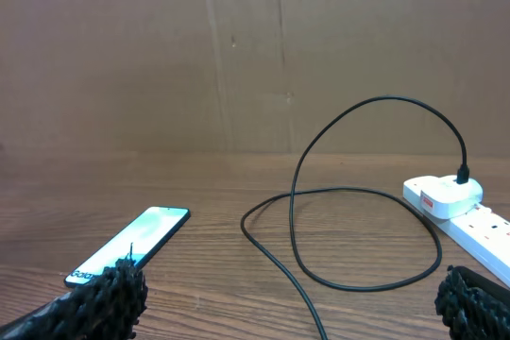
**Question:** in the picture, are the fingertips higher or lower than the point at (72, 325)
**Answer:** Higher.

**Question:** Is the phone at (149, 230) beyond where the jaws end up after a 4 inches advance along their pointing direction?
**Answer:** Yes.

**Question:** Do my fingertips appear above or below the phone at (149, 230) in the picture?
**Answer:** Below.

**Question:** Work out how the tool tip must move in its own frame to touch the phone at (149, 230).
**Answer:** 8.3 inches to the left, 7.2 inches down and 10.9 inches forward.

